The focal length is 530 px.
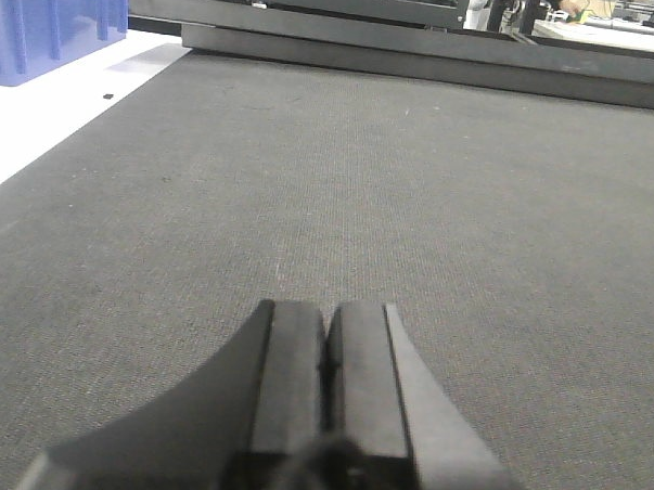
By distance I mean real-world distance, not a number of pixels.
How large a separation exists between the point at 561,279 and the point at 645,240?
137mm

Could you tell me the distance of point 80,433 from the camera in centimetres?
24.3

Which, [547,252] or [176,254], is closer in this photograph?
[176,254]

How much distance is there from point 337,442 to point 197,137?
0.549 meters

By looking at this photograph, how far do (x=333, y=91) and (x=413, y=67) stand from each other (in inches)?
8.33

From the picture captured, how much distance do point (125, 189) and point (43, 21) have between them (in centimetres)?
45.0

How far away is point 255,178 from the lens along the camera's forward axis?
50.5cm

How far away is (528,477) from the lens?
0.248 metres

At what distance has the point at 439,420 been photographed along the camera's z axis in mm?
86

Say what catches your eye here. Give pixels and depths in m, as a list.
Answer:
- ribbed blue bin (47, 33): 0.752 m

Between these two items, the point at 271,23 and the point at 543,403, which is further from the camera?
the point at 271,23

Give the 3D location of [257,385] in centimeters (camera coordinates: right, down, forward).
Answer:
(-1.1, 2.2, 8.7)

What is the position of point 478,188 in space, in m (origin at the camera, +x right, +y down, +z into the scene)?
(0.155, -0.058, 0.548)

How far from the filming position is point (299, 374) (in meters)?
0.090

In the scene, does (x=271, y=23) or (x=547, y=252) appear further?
(x=271, y=23)

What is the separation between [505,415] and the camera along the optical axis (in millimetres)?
277

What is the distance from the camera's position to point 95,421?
245 mm

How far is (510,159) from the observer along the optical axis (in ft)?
2.085
